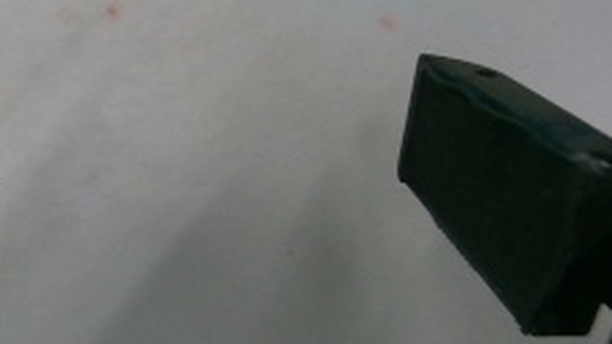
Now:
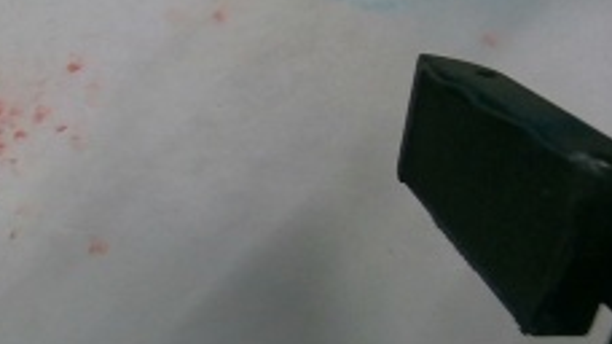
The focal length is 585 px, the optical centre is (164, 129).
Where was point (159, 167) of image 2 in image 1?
[53, 179]
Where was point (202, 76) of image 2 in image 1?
[96, 77]
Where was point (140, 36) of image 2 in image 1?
[32, 37]
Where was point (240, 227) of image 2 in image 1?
[136, 238]
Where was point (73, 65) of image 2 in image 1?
out of view
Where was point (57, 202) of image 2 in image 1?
out of view
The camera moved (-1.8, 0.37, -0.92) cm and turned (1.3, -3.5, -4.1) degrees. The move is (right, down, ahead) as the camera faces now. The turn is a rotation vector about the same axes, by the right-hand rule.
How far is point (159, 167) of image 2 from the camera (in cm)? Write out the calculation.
In image 1: (53, 179)
Lens distortion: small
Without the rotation = (53, 179) rotated by (-1.3, 3.5, 4.1) degrees = (86, 185)
Parallax in x = 86 - 159 = -73 px
Pixels from centre = 86 - 164 = -78 px
Depth = (focal length * move right - pixels from centre * move ahead) / parallax = (585 * (-1.8) - (-78) * (-0.92)) / (-73) = (-1053 - 71.76) / (-73) = -1124.76 / (-73) = 15.4 cm
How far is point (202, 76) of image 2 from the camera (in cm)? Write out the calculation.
In image 1: (96, 77)
Lens distortion: small
Without the rotation = (96, 77) rotated by (-1.3, 3.5, 4.1) degrees = (135, 87)
Parallax in x = 135 - 202 = -67 px
Pixels from centre = 135 - 164 = -29 px
Depth = (focal length * move right - pixels from centre * move ahead) / parallax = (585 * (-1.8) - (-29) * (-0.92)) / (-67) = (-1053 - 26.68) / (-67) = -1079.68 / (-67) = 16.1 cm
